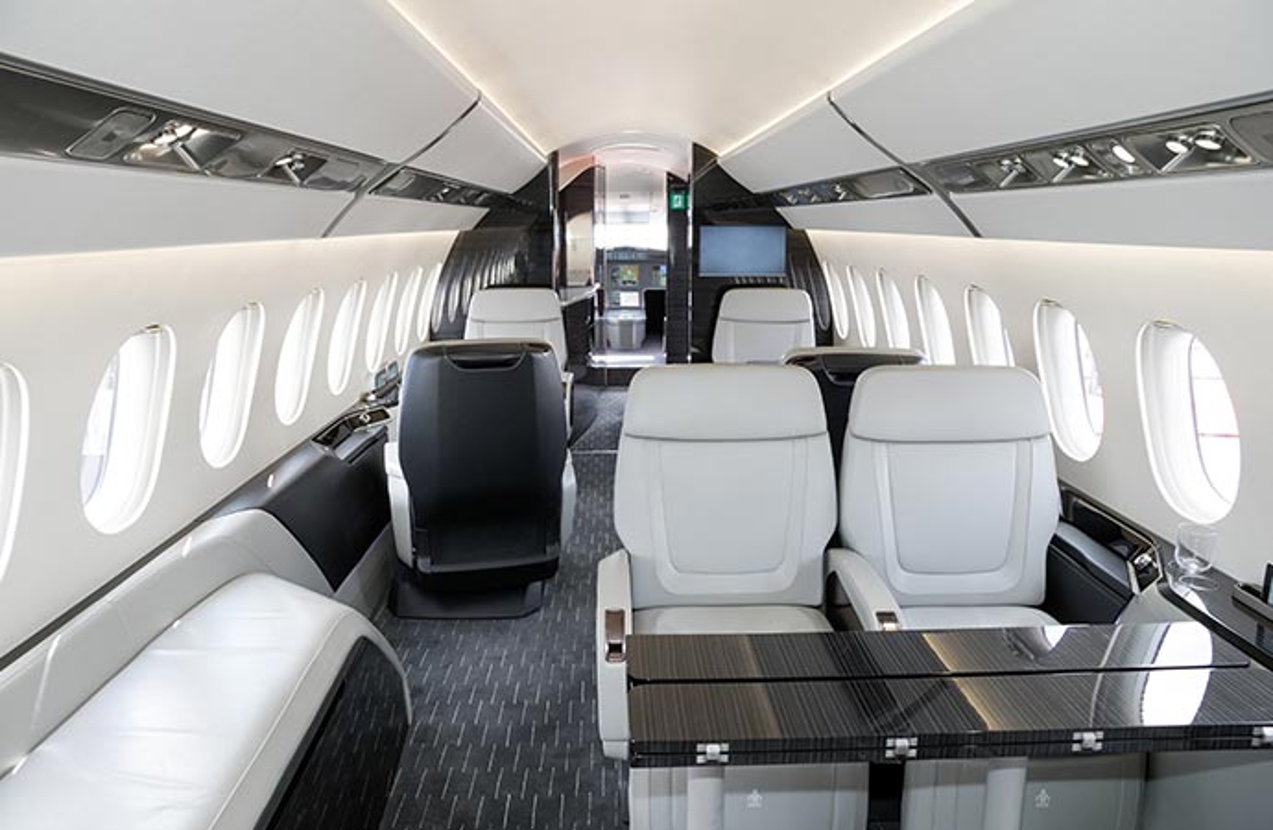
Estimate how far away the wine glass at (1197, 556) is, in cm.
284.8
